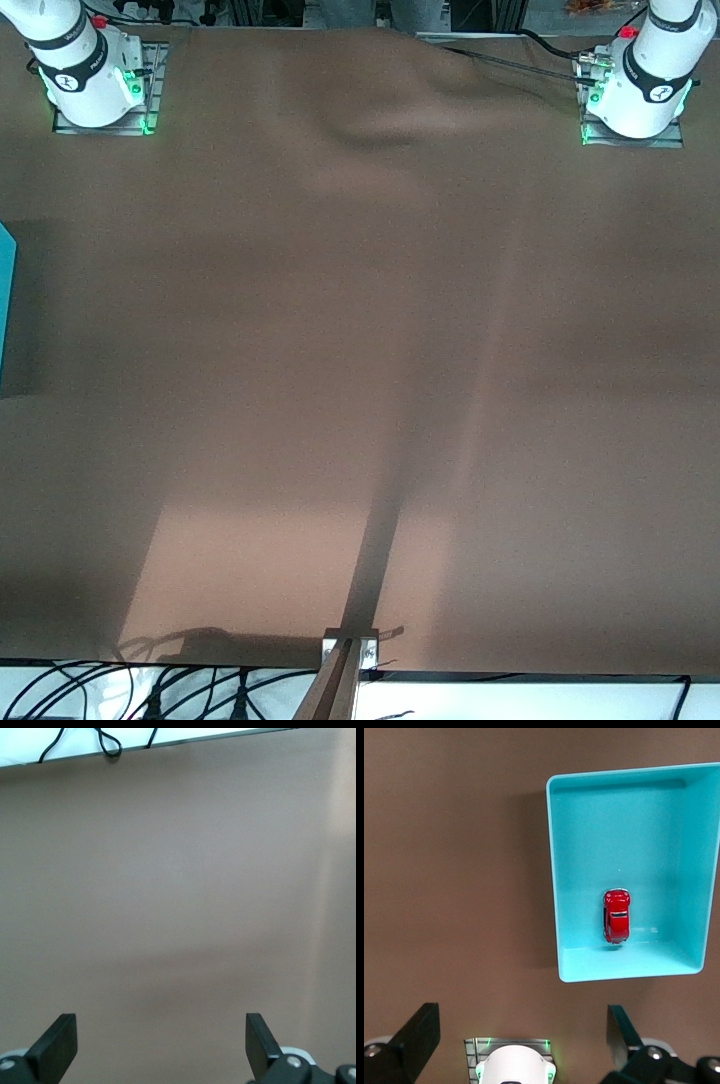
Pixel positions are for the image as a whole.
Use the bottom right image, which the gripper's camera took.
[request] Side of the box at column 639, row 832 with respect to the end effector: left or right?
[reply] It's right for the box at column 639, row 832.
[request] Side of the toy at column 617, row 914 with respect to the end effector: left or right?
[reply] It's right for the toy at column 617, row 914.
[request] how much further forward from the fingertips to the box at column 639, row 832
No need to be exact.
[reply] 35 cm in the pointing direction.
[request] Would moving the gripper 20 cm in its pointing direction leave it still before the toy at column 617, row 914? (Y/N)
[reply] Y
